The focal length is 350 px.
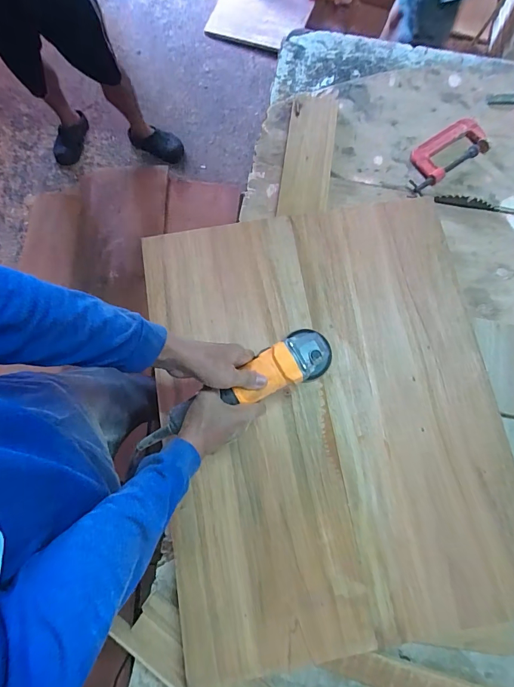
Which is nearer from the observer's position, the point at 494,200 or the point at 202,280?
the point at 202,280

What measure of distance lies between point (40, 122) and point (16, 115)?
0.555 feet

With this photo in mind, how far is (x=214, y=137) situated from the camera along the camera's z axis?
1.715 m

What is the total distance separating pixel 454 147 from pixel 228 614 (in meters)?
0.966

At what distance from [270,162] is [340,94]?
0.773ft

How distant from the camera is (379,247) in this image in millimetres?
662

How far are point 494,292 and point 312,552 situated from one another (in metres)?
0.592

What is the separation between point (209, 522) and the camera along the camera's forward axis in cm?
56.2

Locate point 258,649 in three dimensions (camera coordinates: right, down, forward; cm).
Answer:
(0.2, 45.5, 52.4)

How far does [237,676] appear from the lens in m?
0.517

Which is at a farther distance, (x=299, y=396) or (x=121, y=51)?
(x=121, y=51)

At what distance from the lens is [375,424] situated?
0.599 meters

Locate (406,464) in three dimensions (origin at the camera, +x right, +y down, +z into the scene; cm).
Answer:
(24.9, 20.0, 58.3)

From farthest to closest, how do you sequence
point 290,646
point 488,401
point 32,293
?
point 488,401, point 290,646, point 32,293

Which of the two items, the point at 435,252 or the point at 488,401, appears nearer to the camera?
the point at 488,401

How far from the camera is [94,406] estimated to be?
585 millimetres

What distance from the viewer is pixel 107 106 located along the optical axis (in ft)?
5.766

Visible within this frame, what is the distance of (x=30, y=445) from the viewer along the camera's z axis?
317mm

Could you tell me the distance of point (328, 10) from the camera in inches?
69.83

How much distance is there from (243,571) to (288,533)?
0.089 metres

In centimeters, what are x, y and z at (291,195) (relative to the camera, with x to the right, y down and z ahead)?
(7.1, -30.5, 72.3)

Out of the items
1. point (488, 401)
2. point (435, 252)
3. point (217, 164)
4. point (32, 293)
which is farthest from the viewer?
point (217, 164)

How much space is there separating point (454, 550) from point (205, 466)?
0.417 m
